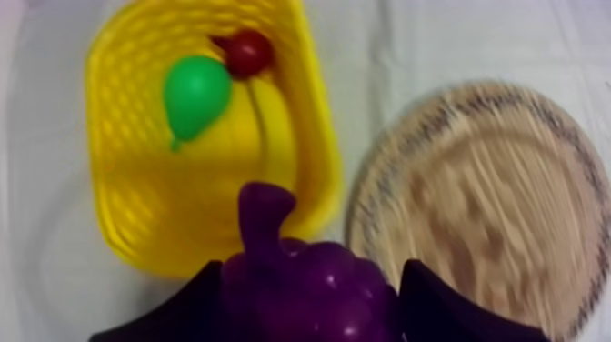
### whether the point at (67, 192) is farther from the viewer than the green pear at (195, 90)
Yes

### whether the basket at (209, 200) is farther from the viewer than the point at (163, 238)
Yes

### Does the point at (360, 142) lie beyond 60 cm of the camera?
No

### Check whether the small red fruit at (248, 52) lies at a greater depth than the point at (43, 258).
No

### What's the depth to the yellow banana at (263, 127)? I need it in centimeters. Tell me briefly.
The estimated depth of the yellow banana at (263, 127) from the camera is 35.4 cm.

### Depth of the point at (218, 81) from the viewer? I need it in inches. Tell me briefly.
The point at (218, 81) has a depth from the camera of 12.9 in.

